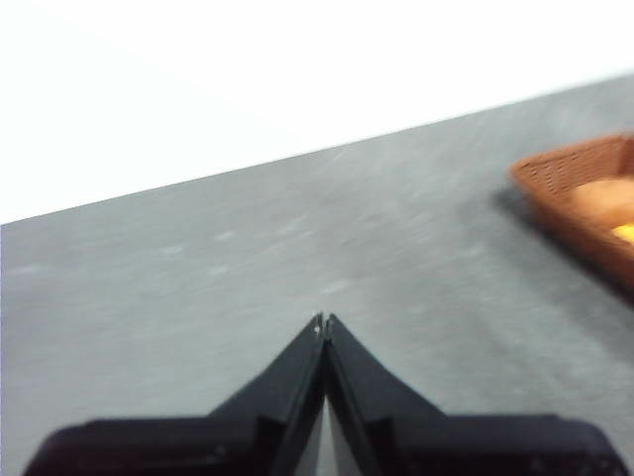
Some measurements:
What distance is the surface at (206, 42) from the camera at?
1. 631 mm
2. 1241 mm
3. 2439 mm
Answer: 1.
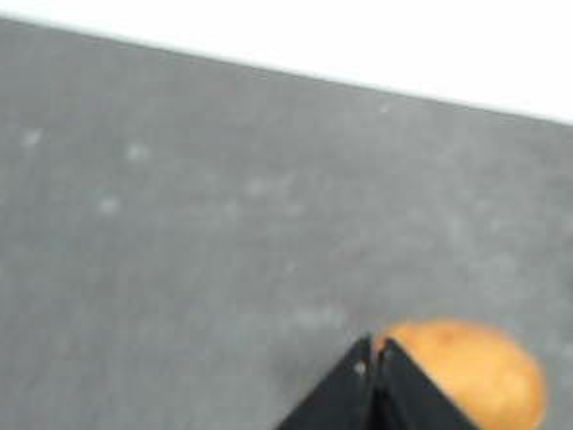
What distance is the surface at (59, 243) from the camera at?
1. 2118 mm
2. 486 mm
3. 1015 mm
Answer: 2.
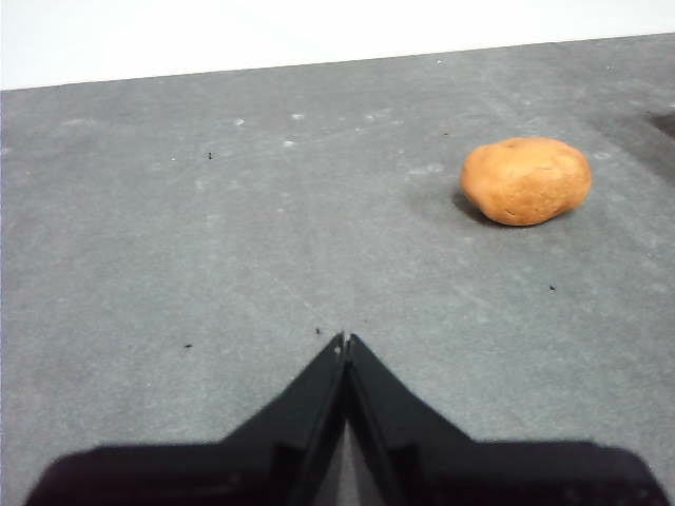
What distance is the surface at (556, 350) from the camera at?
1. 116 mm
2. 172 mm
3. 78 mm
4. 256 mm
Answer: 4.
